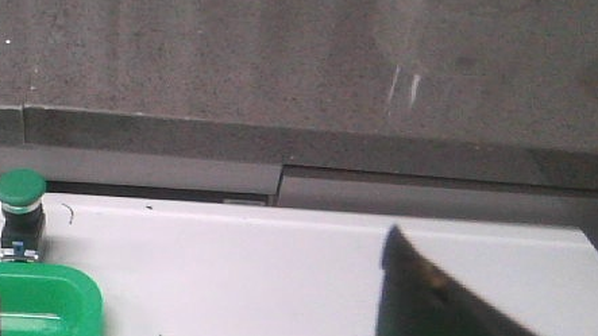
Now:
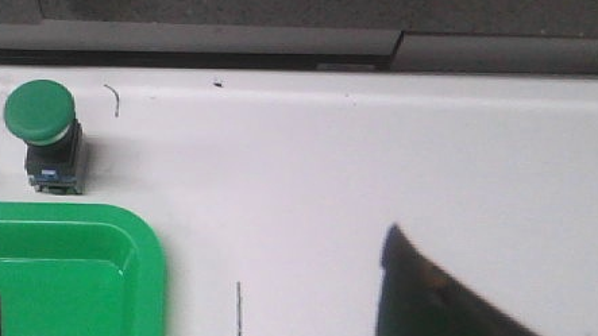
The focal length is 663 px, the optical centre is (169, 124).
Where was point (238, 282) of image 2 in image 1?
[160, 335]
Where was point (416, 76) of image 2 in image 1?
[295, 208]
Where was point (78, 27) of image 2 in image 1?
[48, 155]
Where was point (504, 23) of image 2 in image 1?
[345, 160]
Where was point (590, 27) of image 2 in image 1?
[402, 166]
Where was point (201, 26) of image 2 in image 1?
[139, 158]
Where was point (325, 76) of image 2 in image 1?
[229, 205]
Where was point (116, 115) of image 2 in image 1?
[70, 223]
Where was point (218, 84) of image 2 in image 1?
[149, 207]
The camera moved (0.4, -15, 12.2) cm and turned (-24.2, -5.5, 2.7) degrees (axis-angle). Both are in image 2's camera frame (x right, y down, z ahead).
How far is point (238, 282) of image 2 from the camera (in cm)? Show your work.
Same point in image 1: (160, 335)
Lens distortion: small
With the camera's turn undone = (160, 335) rotated by (24.2, 5.5, -2.7) degrees = (227, 47)
Shift in y = 47 − 282 = -235 px
Pixels from centre = 47 − 124 = -77 px
Depth = (focal length × move down − pixels from centre × move ahead) / shift = (663 × (-15) − (-77) × 12.2) / (-235) = (-9945 − (-939.4)) / (-235) = -9005.6 / (-235) = 38.3 cm
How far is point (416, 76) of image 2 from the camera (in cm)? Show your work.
Same point in image 1: (295, 208)
Lens distortion: small
With the camera's turn undone = (295, 208) rotated by (24.2, 5.5, -2.7) degrees = (367, -88)
Shift in y = -88 − 76 = -164 px
Pixels from centre = -88 − 124 = -212 px
Depth = (focal length × move down − pixels from centre × move ahead) / shift = (663 × (-15) − (-212) × 12.2) / (-164) = (-9945 − (-2586.4)) / (-164) = -7358.6 / (-164) = 44.9 cm
